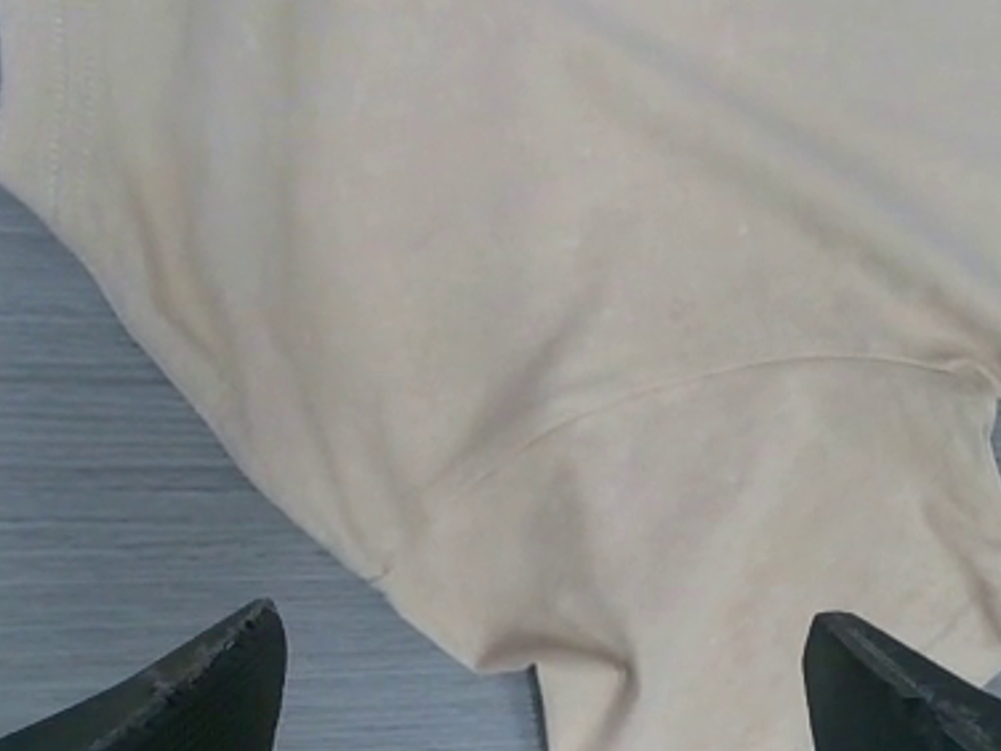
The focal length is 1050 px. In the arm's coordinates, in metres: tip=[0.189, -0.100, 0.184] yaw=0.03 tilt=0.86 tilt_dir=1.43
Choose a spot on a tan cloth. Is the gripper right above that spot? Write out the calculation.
Tan cloth: at (602, 233)
Going straight down, the gripper lands at: (449, 546)
Gap right in the picture: about 0.047 m
Gap up in the picture: about 0.096 m
Picture right, in the arm's axes = (cos(yaw), sin(yaw)) = (cos(0.03), sin(0.03)) = (1.000, 0.030)
Picture up, in the arm's axes = (-sin(yaw), cos(yaw)) = (-0.030, 1.000)
Move = gap right * picture right + gap up * picture up = 0.047 * (1.000, 0.030) + 0.096 * (-0.030, 1.000) = (0.044, 0.097) m
Goal = tip + move = (0.189, -0.100) + (0.044, 0.097) = (0.233, -0.003) m
Length of the move = sqrt(0.044^2 + 0.097^2) = 0.107 m
Lined up (within 0.02 m)? 0.107 >= 0.02, so no
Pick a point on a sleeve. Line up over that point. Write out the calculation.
Sleeve: at (656, 555)
Going straight down, the gripper lands at: (449, 546)
Gap right in the picture: about 0.065 m
Gap up in the picture: about -0.004 m
Picture right, in the arm's axes = (cos(yaw), sin(yaw)) = (cos(0.03), sin(0.03)) = (1.000, 0.030)
Picture up, in the arm's axes = (-sin(yaw), cos(yaw)) = (-0.030, 1.000)
Move = gap right * picture right + gap up * picture up = 0.065 * (1.000, 0.030) + (-0.004) * (-0.030, 1.000) = (0.065, -0.002) m
Goal = tip + move = (0.189, -0.100) + (0.065, -0.002) = (0.254, -0.102) m
Length of the move = sqrt(0.065^2 + (-0.002)^2) = 0.065 m
Lined up already (within 0.02 m)? 0.065 >= 0.02, so no
